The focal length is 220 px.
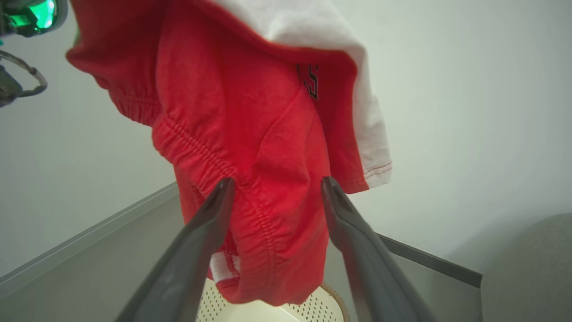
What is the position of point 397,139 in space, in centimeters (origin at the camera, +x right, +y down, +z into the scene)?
(25.3, -8.6, 51.1)

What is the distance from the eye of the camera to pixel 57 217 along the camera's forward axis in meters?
0.614

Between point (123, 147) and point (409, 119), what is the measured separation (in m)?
0.826

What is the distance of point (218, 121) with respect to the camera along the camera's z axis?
0.374 ft

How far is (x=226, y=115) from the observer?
0.117 metres

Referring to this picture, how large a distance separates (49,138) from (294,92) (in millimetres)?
770

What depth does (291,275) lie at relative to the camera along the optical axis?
0.139m

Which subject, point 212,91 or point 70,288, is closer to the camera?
point 212,91

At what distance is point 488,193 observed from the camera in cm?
45.1

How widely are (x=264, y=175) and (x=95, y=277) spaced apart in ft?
2.629

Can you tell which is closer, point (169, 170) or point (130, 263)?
point (130, 263)

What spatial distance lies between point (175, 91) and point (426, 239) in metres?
0.666

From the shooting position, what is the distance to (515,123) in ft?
1.237

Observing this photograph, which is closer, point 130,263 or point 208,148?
point 208,148

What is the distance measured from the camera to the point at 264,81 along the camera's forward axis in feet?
0.378

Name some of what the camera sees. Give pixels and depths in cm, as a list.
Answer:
- shorts (268, 148): 11.9 cm

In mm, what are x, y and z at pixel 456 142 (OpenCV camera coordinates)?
(342, -69, 447)

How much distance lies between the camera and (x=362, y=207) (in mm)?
650
